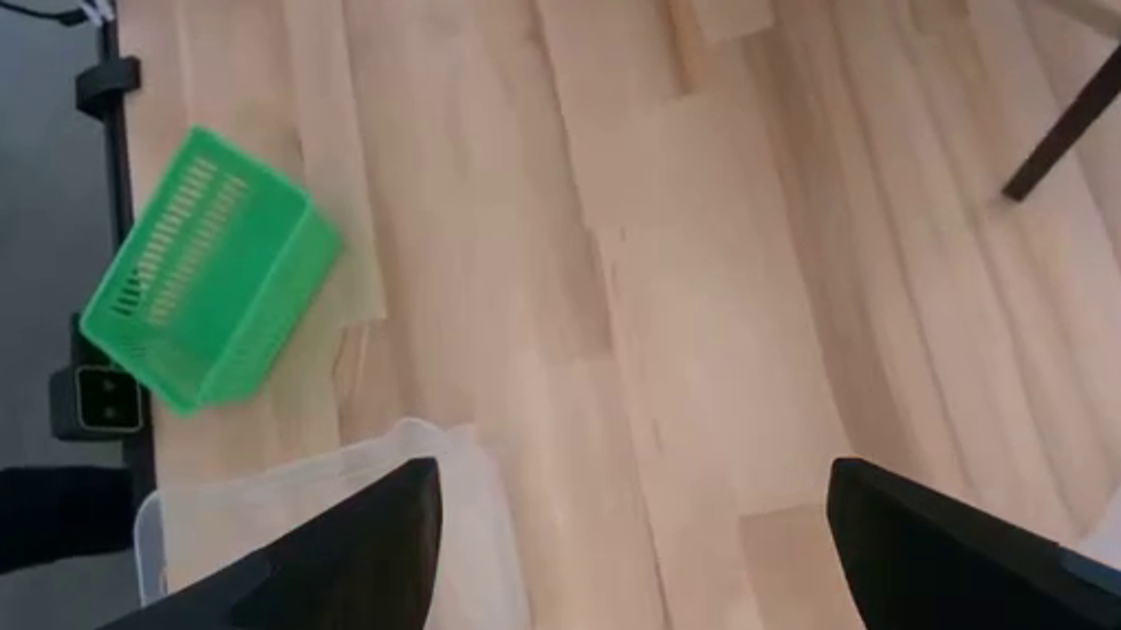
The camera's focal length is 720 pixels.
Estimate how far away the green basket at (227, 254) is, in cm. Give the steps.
Actual span: about 12.1 cm
Edge pixels: (131, 234), (289, 330)
Span in the image = sqrt((289 - 131)^2 + (330 - 234)^2) = 185 px
Distance = focal length * actual span / span in the image = 720 * 12.1 / 185 = 47.1 cm
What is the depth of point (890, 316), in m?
0.374
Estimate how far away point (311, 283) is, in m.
0.463
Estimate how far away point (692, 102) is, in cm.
42.0
